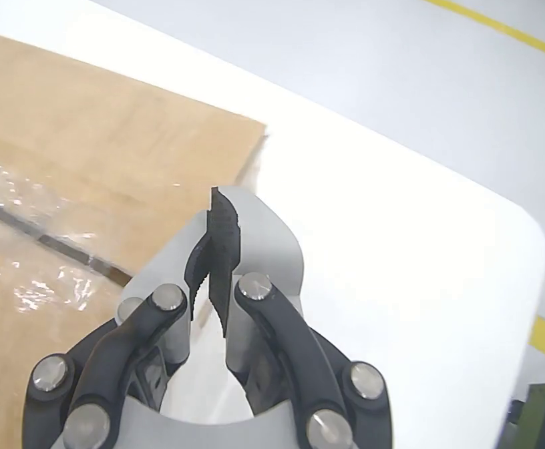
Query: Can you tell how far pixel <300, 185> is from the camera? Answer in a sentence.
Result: I'd estimate 0.37 meters.
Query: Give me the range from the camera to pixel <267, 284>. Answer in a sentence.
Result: I'd estimate 0.09 meters.
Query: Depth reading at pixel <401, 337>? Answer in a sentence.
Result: The camera is 0.31 meters from pixel <401, 337>.
